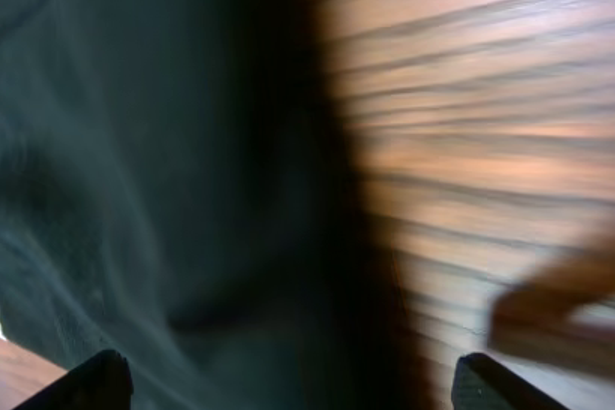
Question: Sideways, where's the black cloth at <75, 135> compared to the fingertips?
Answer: left by 65 millimeters

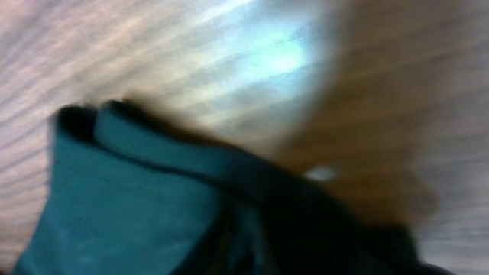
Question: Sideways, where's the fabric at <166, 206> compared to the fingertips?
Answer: left by 31 millimeters

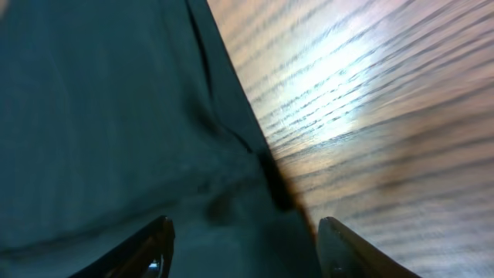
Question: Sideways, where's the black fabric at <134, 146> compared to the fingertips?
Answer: left by 78 millimeters

